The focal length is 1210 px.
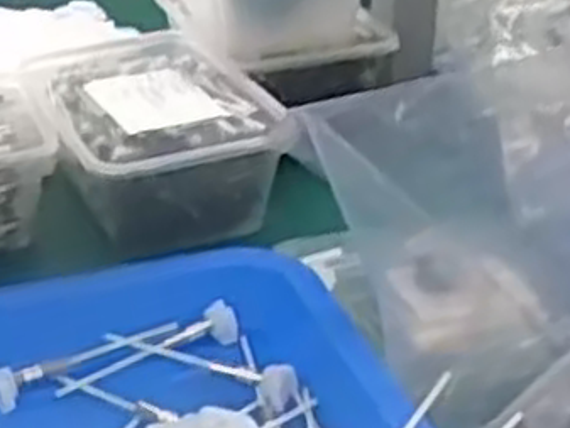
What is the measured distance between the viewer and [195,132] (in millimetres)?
626

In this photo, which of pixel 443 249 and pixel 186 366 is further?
pixel 443 249

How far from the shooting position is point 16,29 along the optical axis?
797 millimetres

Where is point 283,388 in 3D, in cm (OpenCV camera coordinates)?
(-0.1, 7.3, 50.6)

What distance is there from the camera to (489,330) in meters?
0.508

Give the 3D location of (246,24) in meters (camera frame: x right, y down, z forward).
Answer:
(-0.023, -0.111, 0.717)

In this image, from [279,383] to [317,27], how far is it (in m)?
0.297

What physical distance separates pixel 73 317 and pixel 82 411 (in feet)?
0.181

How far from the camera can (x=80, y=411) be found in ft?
1.648

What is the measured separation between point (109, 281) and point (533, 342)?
19.0cm

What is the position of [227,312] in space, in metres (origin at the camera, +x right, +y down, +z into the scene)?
(-0.026, 0.044, 0.545)

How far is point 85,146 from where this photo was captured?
622 millimetres

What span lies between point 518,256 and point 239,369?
6.46 inches

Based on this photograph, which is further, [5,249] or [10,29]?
[10,29]

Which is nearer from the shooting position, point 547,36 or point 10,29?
point 547,36

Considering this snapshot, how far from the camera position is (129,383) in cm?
51.7

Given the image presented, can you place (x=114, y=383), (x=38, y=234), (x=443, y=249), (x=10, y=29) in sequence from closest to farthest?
(x=114, y=383)
(x=443, y=249)
(x=38, y=234)
(x=10, y=29)

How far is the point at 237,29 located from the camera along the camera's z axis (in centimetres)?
72.0

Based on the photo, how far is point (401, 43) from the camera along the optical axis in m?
0.759

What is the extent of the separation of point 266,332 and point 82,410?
0.301 ft

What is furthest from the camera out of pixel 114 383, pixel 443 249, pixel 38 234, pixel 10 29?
pixel 10 29

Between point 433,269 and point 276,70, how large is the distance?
0.202m

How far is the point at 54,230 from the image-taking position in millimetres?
683
